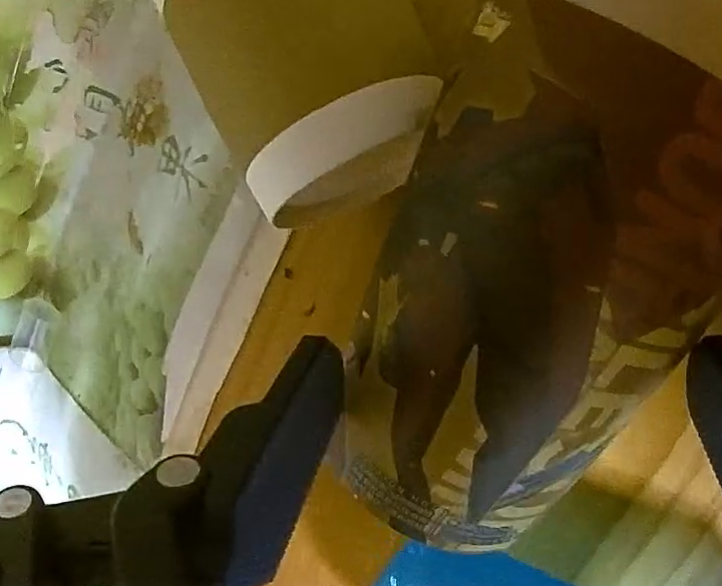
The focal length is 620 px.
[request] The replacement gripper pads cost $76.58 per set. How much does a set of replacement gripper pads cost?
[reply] A set of replacement gripper pads costs $76.58.
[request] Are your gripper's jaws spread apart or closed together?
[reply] The jaws are spread apart.
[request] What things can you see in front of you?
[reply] Printed container, white ring-like band, patterned covering, wood-like surface, something blue
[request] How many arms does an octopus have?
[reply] An octopus has eight arms.
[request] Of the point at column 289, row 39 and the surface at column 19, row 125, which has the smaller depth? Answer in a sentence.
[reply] The point at column 289, row 39 is closest.
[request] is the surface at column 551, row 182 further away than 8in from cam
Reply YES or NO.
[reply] NO.
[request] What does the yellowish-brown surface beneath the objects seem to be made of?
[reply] It seems to be made of wood.
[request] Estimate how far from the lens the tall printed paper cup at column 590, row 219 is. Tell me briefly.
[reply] 3.2in from the camera.
